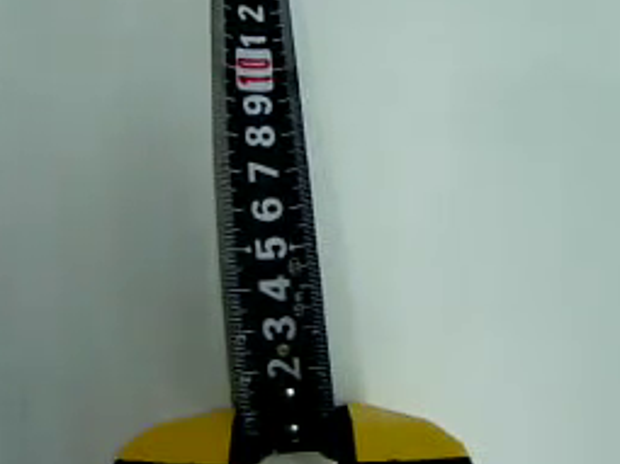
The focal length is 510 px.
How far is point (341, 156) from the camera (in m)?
0.143
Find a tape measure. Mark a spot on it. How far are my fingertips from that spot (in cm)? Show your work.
Where the fingertips would meet: pixel (312, 402), depth ~ 12.5 cm
Tape measure: pixel (280, 375), depth ~ 11.0 cm
Forward = object depth - fingertip depth = 11.0 - 12.5 = -1.5 cm
Right of the fingertips ~ -0.8 cm
Down from the fingertips ~ -1.5 cm
Straight-line distance = sqrt(forward**2 + right**2 + down**2) = sqrt((-1.5)**2 + (-0.8)**2 + (-1.5)**2) = 2.3 cm
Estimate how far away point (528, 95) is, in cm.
14.7
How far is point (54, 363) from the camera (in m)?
0.128
